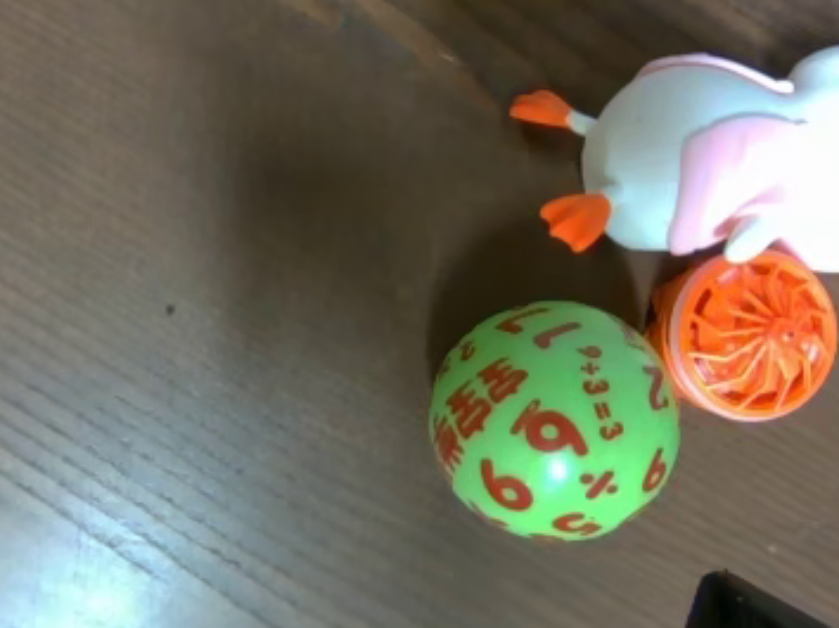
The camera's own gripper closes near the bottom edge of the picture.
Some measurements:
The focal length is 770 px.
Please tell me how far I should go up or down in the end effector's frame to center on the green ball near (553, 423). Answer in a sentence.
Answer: The gripper's vertical error to the green ball near (553, 423), expressed in its own frame, is 0.027 metres down.
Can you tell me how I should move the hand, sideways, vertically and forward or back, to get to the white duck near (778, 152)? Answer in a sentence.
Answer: That's 0.125 metres right, 0.028 metres up and 0.132 metres forward.
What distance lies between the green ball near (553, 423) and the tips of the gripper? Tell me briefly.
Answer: Roughly 0.110 metres.
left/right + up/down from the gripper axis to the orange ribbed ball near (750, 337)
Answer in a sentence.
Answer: Aligning the claw with the orange ribbed ball near (750, 337) in gripper coordinates takes 0.132 metres right and 0.026 metres down.
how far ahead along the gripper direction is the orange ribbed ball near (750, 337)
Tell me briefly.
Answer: 0.134 metres from the fingertips.
